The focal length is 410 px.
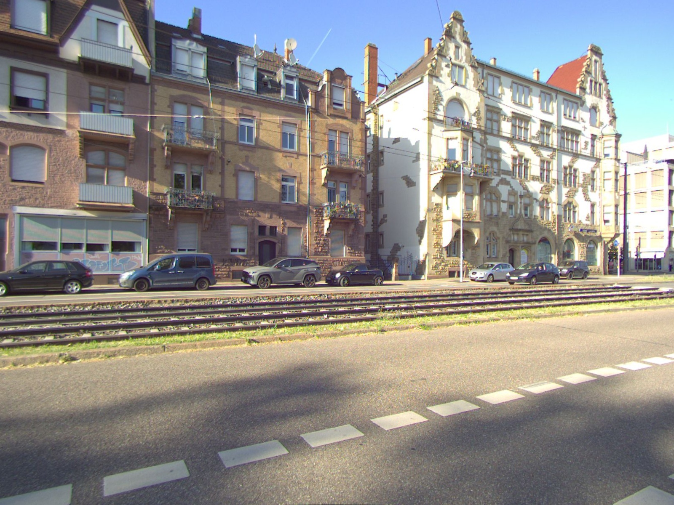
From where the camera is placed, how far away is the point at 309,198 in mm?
28570

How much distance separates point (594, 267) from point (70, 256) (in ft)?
162

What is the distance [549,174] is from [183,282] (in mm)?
37889

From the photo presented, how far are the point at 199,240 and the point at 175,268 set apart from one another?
5.45 metres

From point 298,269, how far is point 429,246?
14.5 metres

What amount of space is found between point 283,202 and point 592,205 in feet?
122

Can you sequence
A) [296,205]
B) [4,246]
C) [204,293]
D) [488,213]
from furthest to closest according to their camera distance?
[488,213]
[296,205]
[4,246]
[204,293]

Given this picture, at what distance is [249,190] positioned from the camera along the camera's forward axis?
88.1 feet

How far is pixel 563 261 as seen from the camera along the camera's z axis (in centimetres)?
3882

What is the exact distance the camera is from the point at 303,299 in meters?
14.8

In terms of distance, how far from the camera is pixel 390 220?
37.5 m

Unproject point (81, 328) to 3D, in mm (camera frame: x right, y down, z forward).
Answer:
(-5353, 1542, 8679)

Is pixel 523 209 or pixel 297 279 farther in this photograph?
pixel 523 209

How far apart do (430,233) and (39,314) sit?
91.3ft

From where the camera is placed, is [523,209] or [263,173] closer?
[263,173]

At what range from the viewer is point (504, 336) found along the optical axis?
7347 mm

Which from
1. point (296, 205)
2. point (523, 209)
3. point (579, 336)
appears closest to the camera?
point (579, 336)

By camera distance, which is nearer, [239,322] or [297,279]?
[239,322]

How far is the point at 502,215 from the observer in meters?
38.8

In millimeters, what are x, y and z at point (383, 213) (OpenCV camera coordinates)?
(4284, -3429, 38548)

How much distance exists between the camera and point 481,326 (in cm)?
847

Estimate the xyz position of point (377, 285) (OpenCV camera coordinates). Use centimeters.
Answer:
(210, 168, 2163)

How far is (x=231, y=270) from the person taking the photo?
85.8 feet
